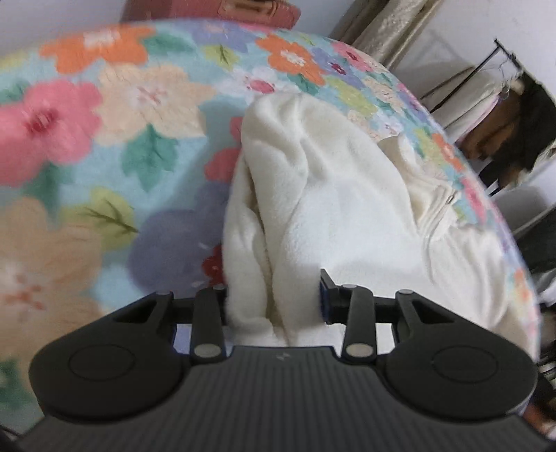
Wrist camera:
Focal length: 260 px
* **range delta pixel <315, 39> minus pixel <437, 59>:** -0.478 meters.
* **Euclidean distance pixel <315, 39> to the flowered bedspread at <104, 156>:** 0.646 meters.
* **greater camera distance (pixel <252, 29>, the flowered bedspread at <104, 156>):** Pixel <252, 29>.
